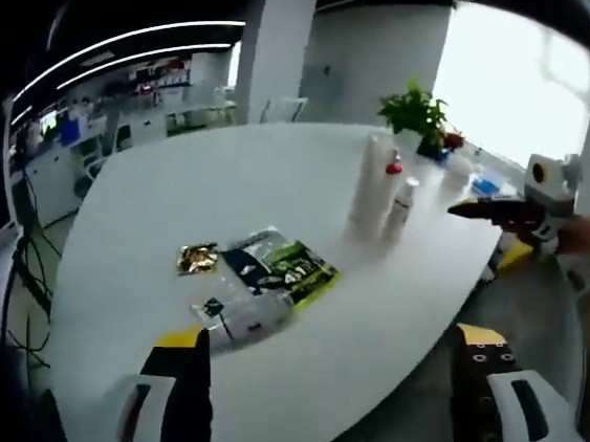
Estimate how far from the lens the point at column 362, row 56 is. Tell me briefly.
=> The camera is 2.272 meters from the point at column 362, row 56.
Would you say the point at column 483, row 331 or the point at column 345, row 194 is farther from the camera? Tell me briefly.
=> The point at column 345, row 194 is further.
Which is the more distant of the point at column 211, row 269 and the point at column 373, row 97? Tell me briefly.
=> The point at column 373, row 97 is more distant.
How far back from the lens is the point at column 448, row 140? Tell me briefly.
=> The camera is 1.035 meters from the point at column 448, row 140.
